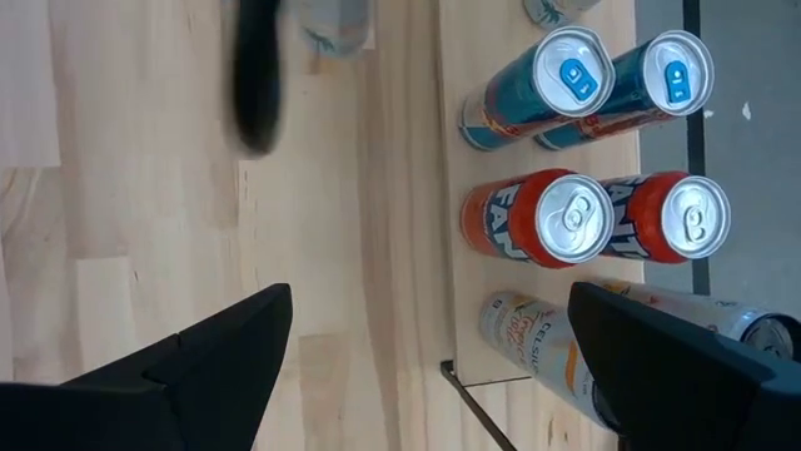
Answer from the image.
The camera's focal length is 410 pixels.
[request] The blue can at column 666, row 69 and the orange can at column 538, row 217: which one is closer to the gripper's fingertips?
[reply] orange can
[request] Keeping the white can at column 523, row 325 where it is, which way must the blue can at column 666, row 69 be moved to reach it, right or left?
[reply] left
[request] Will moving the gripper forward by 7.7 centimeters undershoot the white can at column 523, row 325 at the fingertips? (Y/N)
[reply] Y
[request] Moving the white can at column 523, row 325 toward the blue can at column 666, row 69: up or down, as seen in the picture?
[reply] up
